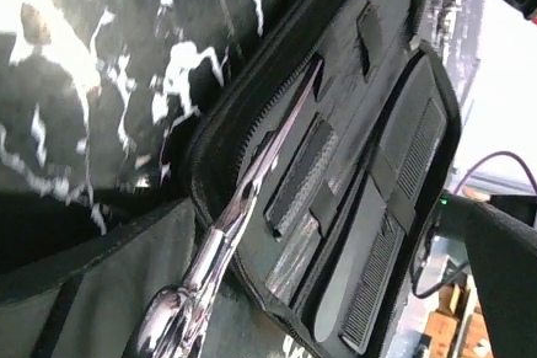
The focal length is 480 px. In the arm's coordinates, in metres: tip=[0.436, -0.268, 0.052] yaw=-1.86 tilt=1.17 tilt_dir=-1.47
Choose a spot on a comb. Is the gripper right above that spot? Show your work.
Comb: at (372, 274)
Going straight down, the gripper lands at: (212, 179)
Offset right in the picture: about 0.109 m
Offset up in the picture: about -0.126 m
Picture right, in the arm's axes = (cos(yaw), sin(yaw)) = (cos(-1.86), sin(-1.86)) = (-0.285, -0.958)
Picture up, in the arm's axes = (-sin(yaw), cos(yaw)) = (0.958, -0.285)
Move = offset right * picture right + offset up * picture up = 0.109 * (-0.285, -0.958) + (-0.126) * (0.958, -0.285) = (-0.152, -0.069) m
New position = tip + move = (0.436, -0.268) + (-0.152, -0.069) = (0.284, -0.337) m
Length of the move = sqrt((-0.152)^2 + (-0.069)^2) = 0.167 m
Lined up (within 0.02 m)? 0.167 >= 0.02, so no
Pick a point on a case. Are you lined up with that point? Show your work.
Case: at (342, 108)
Going straight down, the gripper lands at: (212, 179)
Offset right in the picture: about 0.097 m
Offset up in the picture: about -0.012 m (as if seen from straight overhead; perspective puts the point's pixel above the landing spot)
Picture right, in the arm's axes = (cos(yaw), sin(yaw)) = (cos(-1.86), sin(-1.86)) = (-0.285, -0.958)
Picture up, in the arm's axes = (-sin(yaw), cos(yaw)) = (0.958, -0.285)
Move = offset right * picture right + offset up * picture up = 0.097 * (-0.285, -0.958) + (-0.012) * (0.958, -0.285) = (-0.039, -0.090) m
New position = tip + move = (0.436, -0.268) + (-0.039, -0.090) = (0.397, -0.358) m
Length of the move = sqrt((-0.039)^2 + (-0.090)^2) = 0.098 m
Lined up (within 0.02 m)? 0.098 >= 0.02, so no
